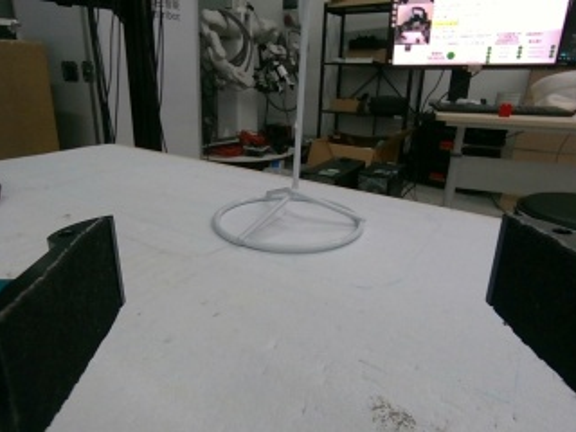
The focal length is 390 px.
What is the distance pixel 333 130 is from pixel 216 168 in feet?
10.701

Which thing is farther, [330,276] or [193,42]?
[193,42]

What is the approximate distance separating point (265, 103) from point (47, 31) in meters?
2.016

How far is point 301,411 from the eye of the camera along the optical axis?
165 mm

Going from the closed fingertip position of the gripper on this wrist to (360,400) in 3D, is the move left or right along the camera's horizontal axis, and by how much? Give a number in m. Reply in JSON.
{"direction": "right", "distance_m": 0.030}

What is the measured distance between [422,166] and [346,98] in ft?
3.245

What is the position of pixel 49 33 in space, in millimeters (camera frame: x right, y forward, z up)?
(-1359, 2127, 1042)

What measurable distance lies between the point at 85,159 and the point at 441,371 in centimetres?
57.6

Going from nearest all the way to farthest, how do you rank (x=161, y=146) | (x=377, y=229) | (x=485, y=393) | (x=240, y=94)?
(x=485, y=393) → (x=377, y=229) → (x=161, y=146) → (x=240, y=94)

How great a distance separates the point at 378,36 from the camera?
10.833ft

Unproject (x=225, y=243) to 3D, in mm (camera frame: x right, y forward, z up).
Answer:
(-51, 318, -23)

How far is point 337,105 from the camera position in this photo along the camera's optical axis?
133.92 inches

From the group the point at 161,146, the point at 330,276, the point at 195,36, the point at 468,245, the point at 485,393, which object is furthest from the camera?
the point at 195,36

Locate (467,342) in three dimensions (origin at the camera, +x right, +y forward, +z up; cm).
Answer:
(9.5, 21.3, -6.7)

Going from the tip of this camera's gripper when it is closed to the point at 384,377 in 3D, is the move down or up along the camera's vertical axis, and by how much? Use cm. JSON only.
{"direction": "down", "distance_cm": 6.9}

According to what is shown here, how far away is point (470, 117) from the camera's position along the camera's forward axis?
132.6 cm

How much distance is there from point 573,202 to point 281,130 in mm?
2801

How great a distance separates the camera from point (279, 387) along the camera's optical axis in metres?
0.176

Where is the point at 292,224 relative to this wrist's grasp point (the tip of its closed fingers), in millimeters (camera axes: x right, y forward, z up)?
(2, 249, -1)

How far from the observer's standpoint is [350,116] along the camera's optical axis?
11.629ft

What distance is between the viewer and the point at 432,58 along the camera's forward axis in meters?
1.619

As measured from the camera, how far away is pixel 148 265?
10.89 inches

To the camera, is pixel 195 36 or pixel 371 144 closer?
pixel 195 36

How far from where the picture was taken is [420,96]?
3172 mm

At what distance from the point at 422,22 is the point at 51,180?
1.564 meters

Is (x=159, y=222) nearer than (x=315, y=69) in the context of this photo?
Yes

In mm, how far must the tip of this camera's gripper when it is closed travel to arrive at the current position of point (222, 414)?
95
